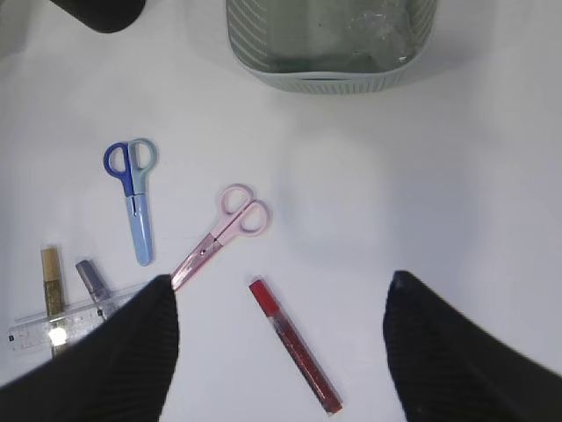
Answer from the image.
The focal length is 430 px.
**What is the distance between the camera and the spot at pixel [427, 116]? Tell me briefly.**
It's roughly 14.9 inches from the lens.

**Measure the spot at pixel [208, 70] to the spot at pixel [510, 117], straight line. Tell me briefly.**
Approximately 10.8 inches.

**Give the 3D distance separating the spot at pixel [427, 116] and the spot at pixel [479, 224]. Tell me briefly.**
Just about 4.0 inches.

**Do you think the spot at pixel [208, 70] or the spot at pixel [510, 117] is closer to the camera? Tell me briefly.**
That would be the spot at pixel [510, 117].

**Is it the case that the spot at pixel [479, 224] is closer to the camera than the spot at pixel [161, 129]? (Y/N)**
Y

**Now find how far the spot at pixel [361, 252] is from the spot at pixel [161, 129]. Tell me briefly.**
~8.9 inches

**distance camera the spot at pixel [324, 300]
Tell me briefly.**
The depth is 15.3 inches.

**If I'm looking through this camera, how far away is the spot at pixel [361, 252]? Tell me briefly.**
Approximately 15.1 inches.

